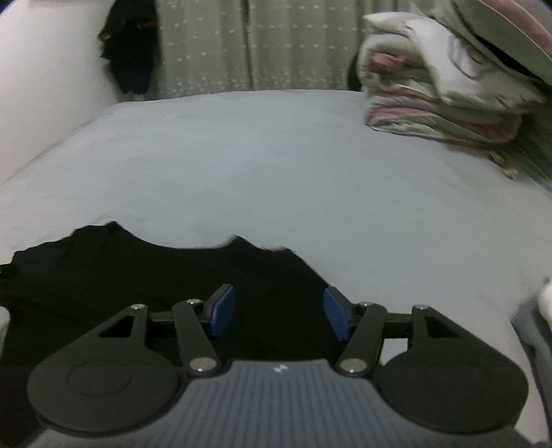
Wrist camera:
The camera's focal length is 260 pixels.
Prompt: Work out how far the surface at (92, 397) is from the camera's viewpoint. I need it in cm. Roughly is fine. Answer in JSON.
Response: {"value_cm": 4}

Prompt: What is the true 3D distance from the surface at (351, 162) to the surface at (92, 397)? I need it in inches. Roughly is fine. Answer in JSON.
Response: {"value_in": 18}

